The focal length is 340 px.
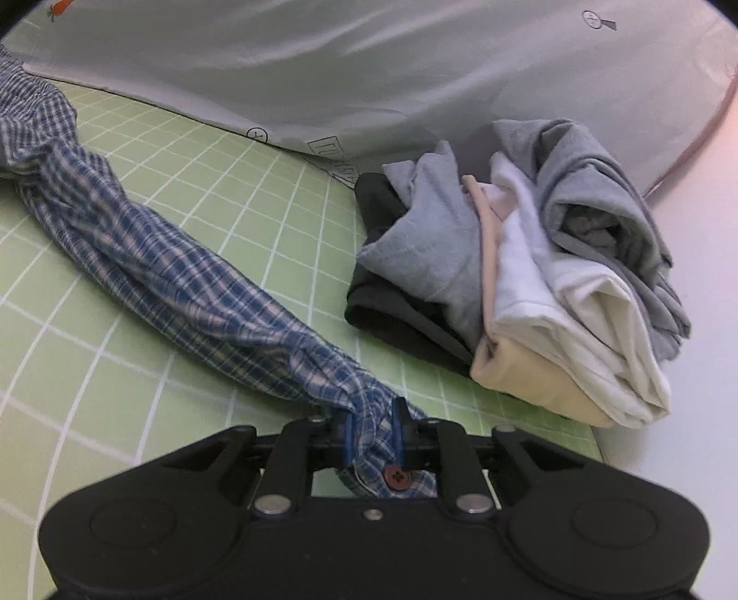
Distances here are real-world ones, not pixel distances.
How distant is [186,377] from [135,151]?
0.868 ft

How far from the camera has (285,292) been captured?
0.245 meters

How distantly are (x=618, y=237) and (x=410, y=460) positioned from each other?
0.223 meters

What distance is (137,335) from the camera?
0.154 meters

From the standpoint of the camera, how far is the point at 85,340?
0.133 m

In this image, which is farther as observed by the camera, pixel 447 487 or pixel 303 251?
pixel 303 251

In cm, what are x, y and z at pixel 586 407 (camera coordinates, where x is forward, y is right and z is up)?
(24.1, 17.5, -7.1)

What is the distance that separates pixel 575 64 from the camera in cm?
27.5

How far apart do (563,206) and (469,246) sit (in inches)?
3.18

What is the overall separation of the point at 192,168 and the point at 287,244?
13.8 cm

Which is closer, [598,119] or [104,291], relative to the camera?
[104,291]

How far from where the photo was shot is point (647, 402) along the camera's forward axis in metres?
0.233

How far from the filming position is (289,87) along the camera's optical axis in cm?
32.6

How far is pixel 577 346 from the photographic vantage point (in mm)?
203

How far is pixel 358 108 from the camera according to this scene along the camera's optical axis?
34.3 centimetres

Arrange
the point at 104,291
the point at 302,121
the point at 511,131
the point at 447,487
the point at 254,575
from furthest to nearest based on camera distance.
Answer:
the point at 302,121 > the point at 511,131 > the point at 104,291 > the point at 447,487 > the point at 254,575

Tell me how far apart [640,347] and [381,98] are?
35.9 cm

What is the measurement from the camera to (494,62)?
0.939 feet

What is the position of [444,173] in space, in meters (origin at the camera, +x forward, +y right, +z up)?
(0.287, 0.062, 0.134)

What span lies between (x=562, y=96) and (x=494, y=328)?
321mm

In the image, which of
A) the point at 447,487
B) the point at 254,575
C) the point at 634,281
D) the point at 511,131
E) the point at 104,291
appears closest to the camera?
the point at 254,575

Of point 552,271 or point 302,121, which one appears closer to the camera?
point 552,271

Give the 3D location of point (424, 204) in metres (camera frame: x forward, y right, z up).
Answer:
(0.256, 0.038, 0.092)
